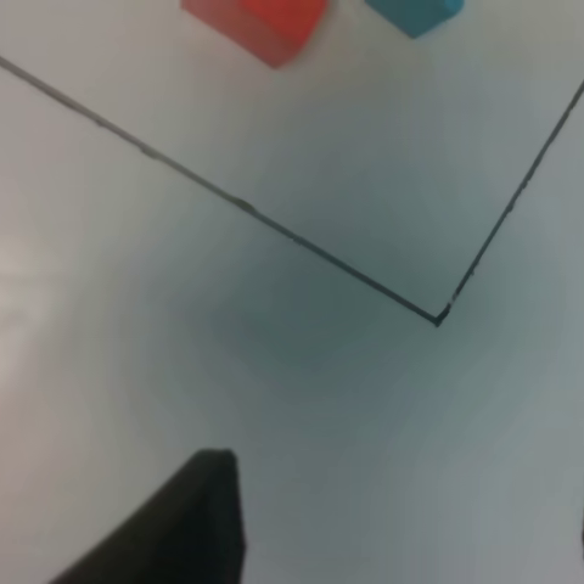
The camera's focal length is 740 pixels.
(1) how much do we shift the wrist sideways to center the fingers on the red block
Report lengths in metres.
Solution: 0.032 m left
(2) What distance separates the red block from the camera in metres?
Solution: Approx. 0.238 m
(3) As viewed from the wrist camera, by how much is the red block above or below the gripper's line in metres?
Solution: 0.060 m up
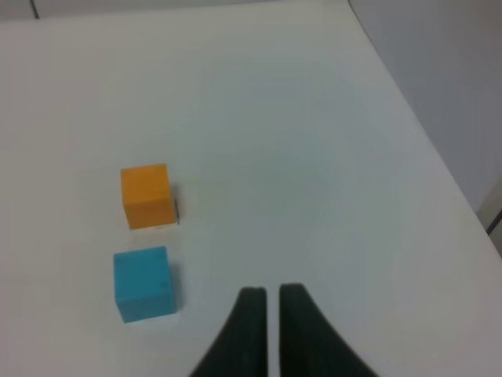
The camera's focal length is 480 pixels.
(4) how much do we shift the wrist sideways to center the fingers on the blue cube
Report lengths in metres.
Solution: 0.078 m left
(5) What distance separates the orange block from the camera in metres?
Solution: Approx. 0.410 m
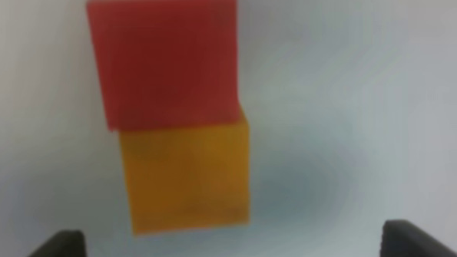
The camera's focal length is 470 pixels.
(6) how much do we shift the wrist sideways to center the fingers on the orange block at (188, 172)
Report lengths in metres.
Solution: 0.009 m left
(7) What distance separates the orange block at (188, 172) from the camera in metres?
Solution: Approx. 0.146 m
